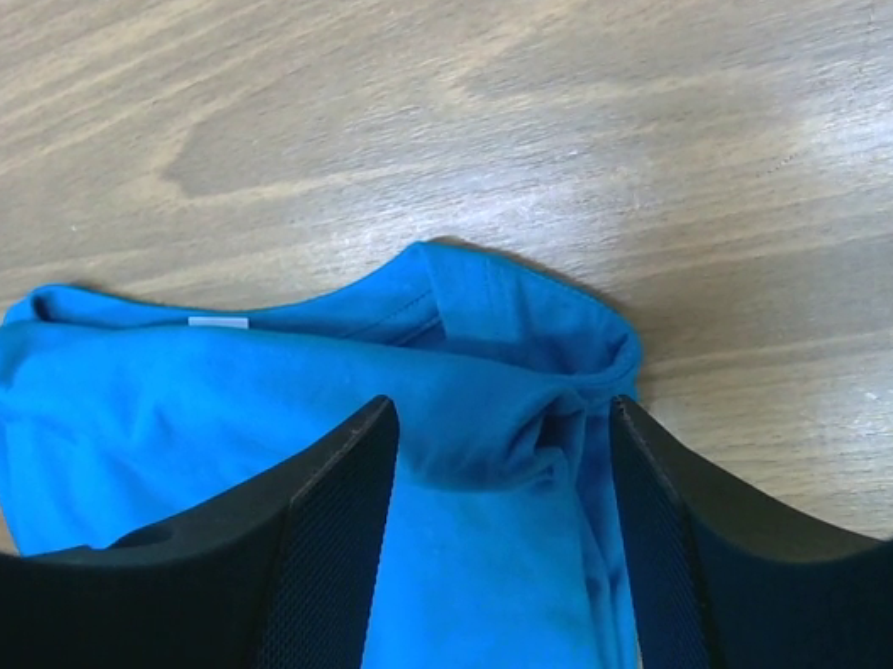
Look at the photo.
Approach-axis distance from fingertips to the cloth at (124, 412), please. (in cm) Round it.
3 cm
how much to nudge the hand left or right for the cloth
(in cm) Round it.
left: 12 cm
